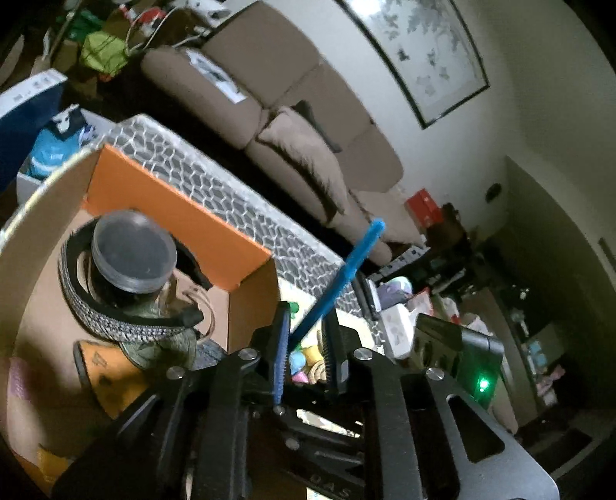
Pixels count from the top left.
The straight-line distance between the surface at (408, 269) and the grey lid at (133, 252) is 264 centimeters.
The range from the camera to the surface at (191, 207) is 22 centimeters.
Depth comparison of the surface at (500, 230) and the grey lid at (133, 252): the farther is the surface at (500, 230).
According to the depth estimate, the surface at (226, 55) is 96 centimeters from the camera.
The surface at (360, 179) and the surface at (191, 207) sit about 169 centimeters from each other.
